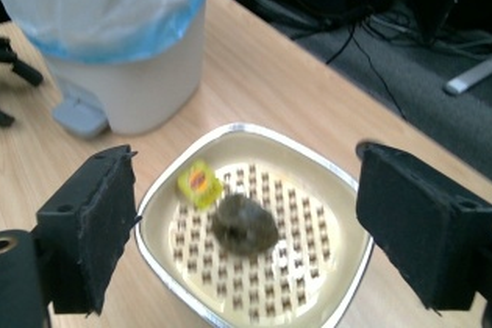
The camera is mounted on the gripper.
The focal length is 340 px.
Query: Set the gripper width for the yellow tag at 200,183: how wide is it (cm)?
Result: I'd estimate 3.0 cm.
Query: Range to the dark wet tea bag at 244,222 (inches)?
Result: Looks like 9.5 in.
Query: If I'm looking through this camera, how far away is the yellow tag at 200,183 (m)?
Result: It's 0.253 m away.
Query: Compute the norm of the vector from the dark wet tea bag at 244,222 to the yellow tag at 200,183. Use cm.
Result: It's about 4.3 cm.
